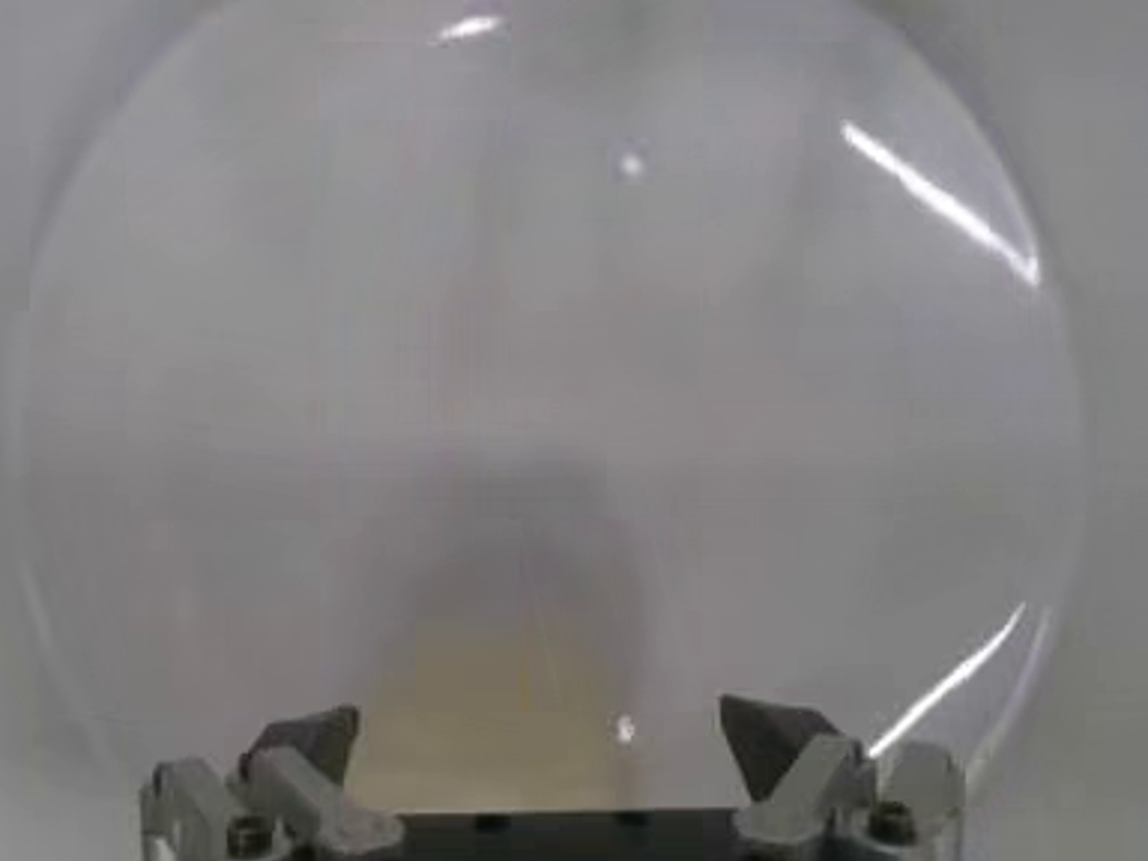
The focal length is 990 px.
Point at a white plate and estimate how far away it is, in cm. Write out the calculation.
Position in the image: (542, 402)
Endpoints: (19, 376), (1071, 376)
Size in the image = 1071 - 19 = 1052 px
Real size ~ 32.2 cm
Depth = focal length * real size / size in the image = 990 * 32.2 / 1052 = 30.3 cm
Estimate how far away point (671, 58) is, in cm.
31.3
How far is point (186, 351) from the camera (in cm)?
29.8
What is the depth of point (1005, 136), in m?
0.326
